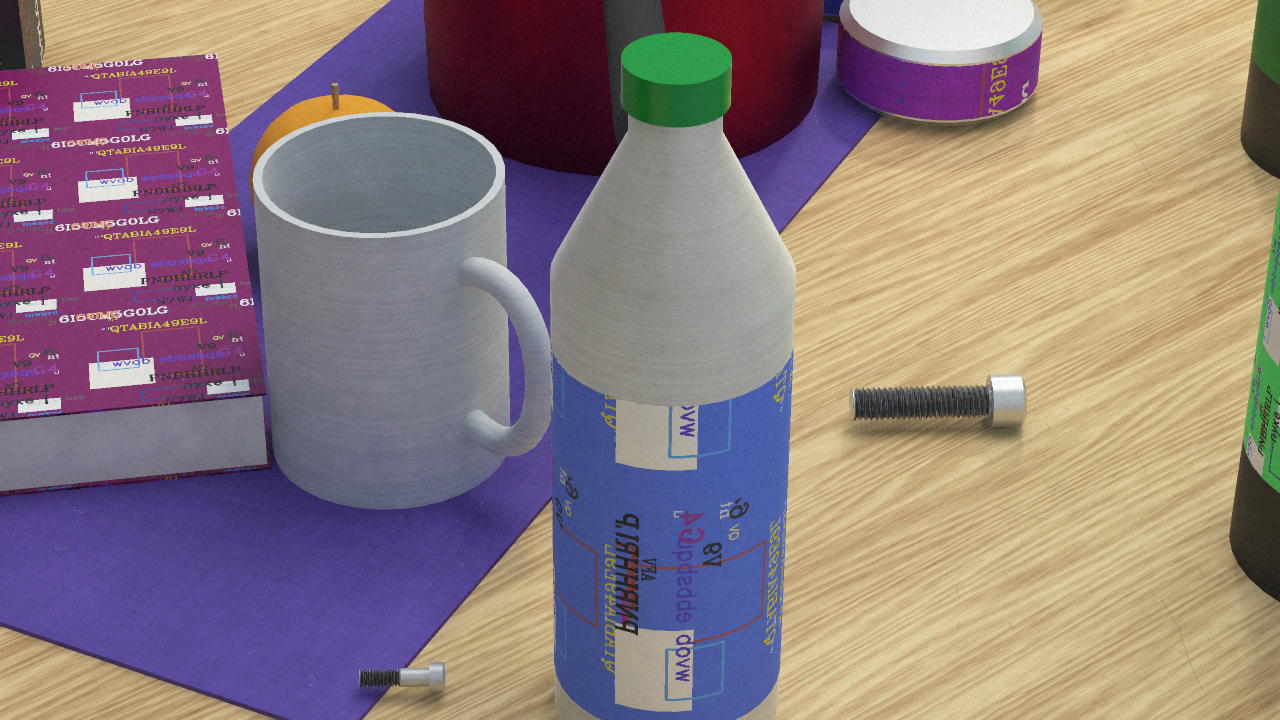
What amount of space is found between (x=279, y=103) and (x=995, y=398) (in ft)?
1.19

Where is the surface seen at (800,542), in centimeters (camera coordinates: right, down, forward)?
(5.4, 6.1, 98.8)

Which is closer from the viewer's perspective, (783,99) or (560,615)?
(560,615)

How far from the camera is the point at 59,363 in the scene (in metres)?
1.01

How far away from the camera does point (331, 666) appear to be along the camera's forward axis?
92.9cm

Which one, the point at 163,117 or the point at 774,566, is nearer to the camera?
the point at 774,566

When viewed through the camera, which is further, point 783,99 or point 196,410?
point 783,99

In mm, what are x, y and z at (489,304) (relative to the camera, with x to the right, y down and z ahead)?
(-50, -18, 979)

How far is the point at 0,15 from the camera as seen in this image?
3.909ft

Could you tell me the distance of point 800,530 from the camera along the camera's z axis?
993 millimetres

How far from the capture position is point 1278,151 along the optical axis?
1.19m

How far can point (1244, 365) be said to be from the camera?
1.08m

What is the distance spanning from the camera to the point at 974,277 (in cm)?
112.8

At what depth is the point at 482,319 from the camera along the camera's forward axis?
3.207ft

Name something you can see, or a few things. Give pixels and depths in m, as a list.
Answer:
- bottle [670,413]: 0.819 m
- bolt [946,402]: 1.036 m

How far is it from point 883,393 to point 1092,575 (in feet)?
0.35

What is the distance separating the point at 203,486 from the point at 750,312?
0.893 feet

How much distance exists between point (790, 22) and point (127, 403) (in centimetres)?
33.5
